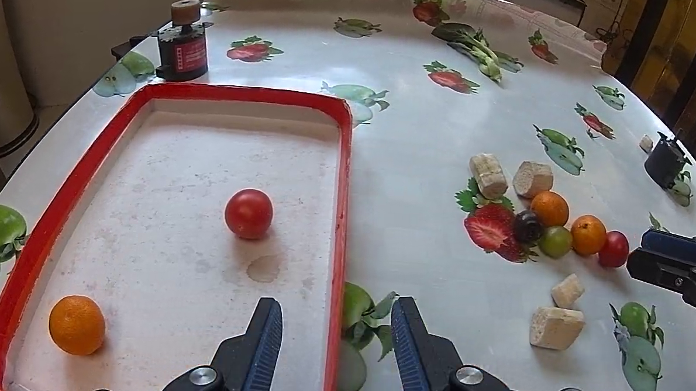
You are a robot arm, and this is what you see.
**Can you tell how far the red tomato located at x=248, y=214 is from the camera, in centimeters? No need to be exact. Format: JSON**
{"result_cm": 22}

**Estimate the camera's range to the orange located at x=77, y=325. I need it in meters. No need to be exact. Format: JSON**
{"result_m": 0.15}

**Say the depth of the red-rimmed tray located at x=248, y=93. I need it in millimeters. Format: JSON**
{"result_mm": 318}

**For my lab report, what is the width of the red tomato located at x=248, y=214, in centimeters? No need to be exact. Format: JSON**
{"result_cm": 3}

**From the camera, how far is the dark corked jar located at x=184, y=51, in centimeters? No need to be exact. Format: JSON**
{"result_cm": 35}

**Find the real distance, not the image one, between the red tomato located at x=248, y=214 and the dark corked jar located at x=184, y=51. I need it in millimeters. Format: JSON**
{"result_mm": 250}

